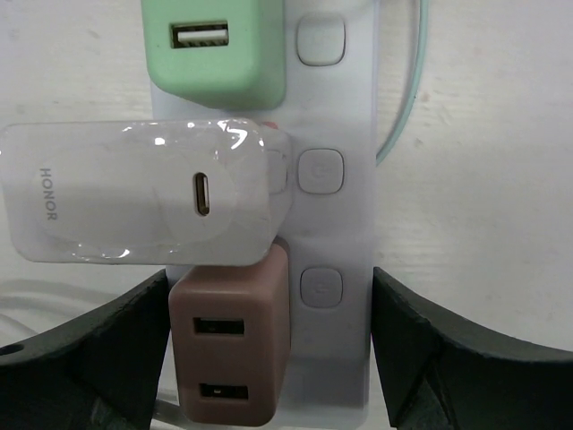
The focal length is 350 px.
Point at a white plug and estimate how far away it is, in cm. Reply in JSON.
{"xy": [133, 202], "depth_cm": 7.7}
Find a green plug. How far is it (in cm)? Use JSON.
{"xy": [219, 54], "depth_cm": 6.9}
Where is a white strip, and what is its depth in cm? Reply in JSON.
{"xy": [336, 107], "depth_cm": 11.1}
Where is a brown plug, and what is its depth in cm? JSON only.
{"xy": [233, 348], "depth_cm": 9.0}
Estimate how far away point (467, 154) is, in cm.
15.0
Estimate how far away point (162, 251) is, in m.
0.08
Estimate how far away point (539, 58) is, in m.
0.14
